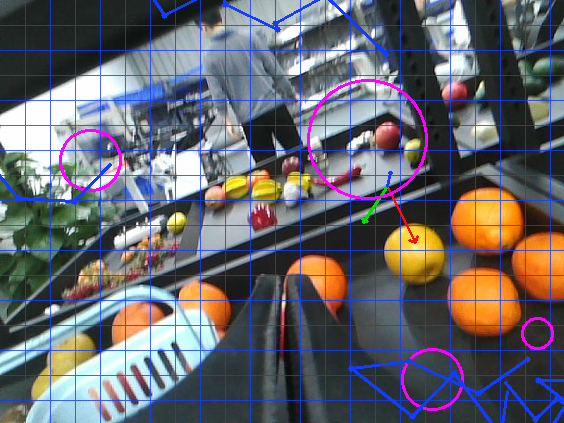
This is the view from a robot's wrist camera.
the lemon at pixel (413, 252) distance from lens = 60.8 centimetres
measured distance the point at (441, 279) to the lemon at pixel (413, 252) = 6.4 centimetres
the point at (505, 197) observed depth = 60.9 centimetres
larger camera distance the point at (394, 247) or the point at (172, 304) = the point at (394, 247)
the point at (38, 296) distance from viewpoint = 121.5 centimetres
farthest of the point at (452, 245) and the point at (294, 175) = the point at (294, 175)
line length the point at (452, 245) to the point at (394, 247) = 12.9 centimetres
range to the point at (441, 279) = 62.8 centimetres
